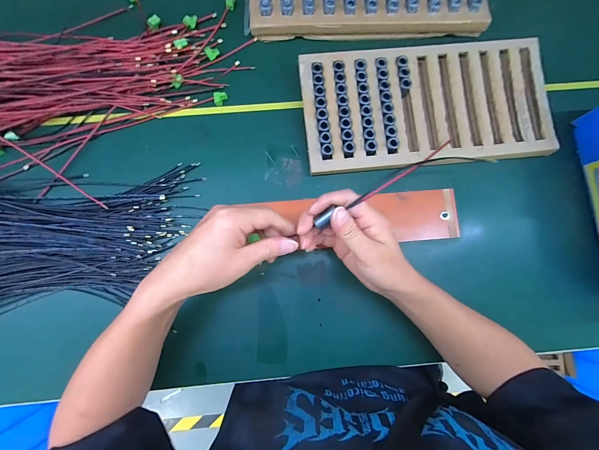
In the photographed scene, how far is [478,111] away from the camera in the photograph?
405mm

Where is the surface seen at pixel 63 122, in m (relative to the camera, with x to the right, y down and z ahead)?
(-0.354, -0.154, 0.408)

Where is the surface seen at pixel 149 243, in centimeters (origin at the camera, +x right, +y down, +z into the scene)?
(-20.8, 2.6, 37.7)

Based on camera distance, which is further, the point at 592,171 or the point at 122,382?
the point at 592,171

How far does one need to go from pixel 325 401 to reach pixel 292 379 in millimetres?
76

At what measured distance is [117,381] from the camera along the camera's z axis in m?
0.28

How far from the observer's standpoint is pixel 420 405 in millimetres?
300

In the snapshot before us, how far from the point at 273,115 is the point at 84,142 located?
0.28m

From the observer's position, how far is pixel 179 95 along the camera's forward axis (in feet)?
1.36

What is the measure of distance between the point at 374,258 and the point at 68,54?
20.22 inches

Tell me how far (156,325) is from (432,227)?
0.37 metres

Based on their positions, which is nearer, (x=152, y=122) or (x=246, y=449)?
(x=246, y=449)

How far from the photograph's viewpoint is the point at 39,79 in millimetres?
381

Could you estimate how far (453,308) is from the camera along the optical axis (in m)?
0.31

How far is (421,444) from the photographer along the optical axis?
23.0 centimetres

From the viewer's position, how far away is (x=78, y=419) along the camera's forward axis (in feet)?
0.88

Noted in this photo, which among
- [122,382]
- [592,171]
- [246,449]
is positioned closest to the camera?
[246,449]

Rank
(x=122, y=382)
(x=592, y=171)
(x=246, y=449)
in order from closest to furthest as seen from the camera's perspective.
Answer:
(x=246, y=449), (x=122, y=382), (x=592, y=171)

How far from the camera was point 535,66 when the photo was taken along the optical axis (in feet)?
1.35

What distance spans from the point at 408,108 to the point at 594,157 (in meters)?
0.27

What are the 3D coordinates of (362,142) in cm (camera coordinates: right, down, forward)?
(9.0, -11.8, 38.8)

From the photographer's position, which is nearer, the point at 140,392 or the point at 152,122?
the point at 140,392

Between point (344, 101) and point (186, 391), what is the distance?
3.738 feet
